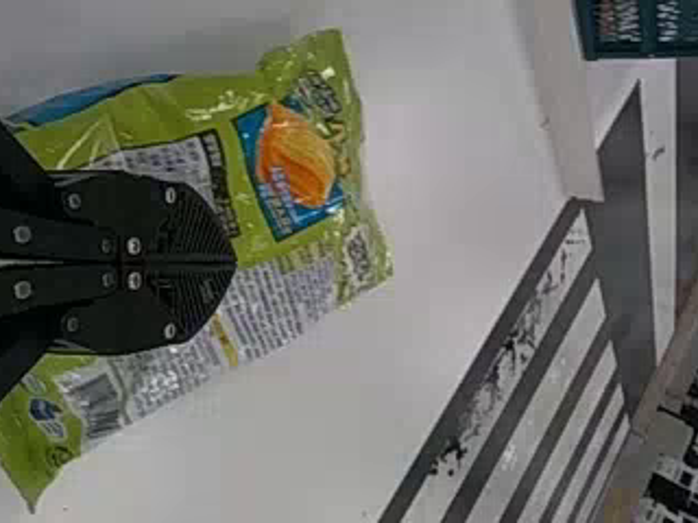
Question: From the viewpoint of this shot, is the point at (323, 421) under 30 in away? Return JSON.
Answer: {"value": true}

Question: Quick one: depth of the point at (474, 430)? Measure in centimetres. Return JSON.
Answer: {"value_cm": 238.6}

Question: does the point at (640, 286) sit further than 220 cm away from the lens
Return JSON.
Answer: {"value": true}

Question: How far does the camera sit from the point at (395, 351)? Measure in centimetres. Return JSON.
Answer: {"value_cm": 43.9}

